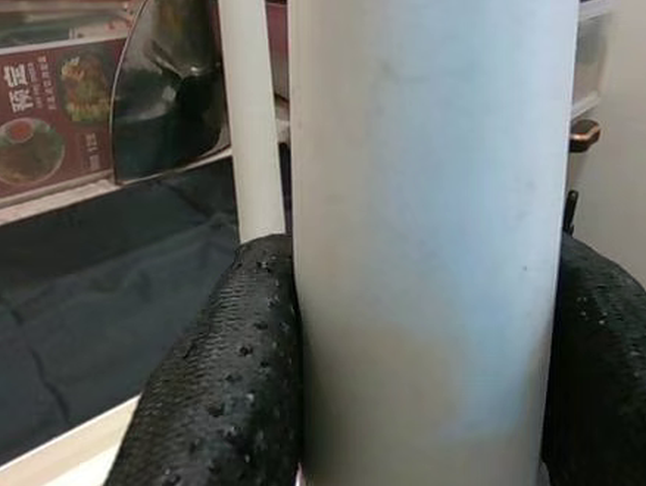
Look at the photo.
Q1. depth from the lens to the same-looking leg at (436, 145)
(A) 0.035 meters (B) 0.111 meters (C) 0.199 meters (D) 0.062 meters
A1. (D) 0.062 meters

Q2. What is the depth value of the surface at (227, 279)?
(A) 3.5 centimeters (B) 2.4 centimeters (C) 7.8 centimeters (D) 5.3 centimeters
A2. (C) 7.8 centimeters

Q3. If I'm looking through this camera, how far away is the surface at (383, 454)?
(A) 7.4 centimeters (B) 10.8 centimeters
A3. (A) 7.4 centimeters

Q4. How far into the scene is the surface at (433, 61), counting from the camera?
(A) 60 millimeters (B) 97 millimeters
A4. (A) 60 millimeters

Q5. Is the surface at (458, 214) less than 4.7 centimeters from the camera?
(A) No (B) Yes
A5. (A) No

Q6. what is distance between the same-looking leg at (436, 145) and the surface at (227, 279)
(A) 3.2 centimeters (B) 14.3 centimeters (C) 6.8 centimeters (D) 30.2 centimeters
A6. (A) 3.2 centimeters

